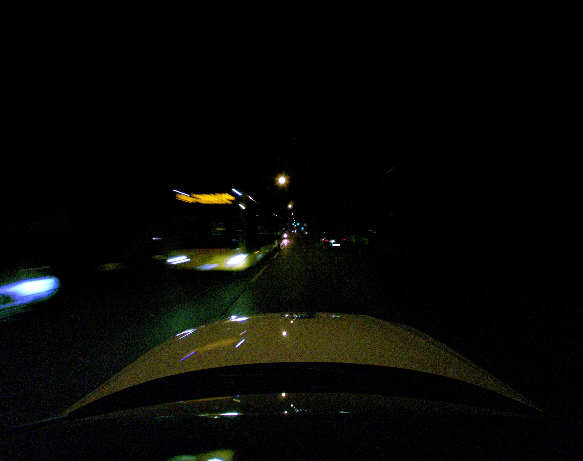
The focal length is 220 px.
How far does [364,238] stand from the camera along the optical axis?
62.2 feet

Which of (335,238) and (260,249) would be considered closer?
(260,249)

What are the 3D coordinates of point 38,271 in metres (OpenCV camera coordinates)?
(-5.08, 0.83, 4.32)

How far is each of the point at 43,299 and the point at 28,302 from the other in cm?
30

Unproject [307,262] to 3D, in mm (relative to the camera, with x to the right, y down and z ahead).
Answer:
(577, 1623, 10662)

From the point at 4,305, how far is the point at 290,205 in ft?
185

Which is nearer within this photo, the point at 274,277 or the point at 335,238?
the point at 274,277

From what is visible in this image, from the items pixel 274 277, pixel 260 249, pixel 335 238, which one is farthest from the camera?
pixel 335 238

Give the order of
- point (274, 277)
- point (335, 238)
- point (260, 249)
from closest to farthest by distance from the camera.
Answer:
point (274, 277) < point (260, 249) < point (335, 238)

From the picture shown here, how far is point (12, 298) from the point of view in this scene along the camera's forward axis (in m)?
3.87

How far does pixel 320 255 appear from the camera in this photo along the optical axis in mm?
13483

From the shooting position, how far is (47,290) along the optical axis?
14.5ft

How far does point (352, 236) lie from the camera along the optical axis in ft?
76.1

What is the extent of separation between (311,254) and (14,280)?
481 inches

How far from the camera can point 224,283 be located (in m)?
6.69

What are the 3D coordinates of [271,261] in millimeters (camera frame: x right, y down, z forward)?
(-1236, 1625, 11226)

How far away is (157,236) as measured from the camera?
1344 centimetres

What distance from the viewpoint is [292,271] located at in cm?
833

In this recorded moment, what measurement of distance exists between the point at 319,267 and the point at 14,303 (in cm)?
802

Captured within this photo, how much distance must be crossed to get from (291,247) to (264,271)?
1194 centimetres

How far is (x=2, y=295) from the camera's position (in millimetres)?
3726

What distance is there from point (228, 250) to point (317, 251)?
9622 millimetres
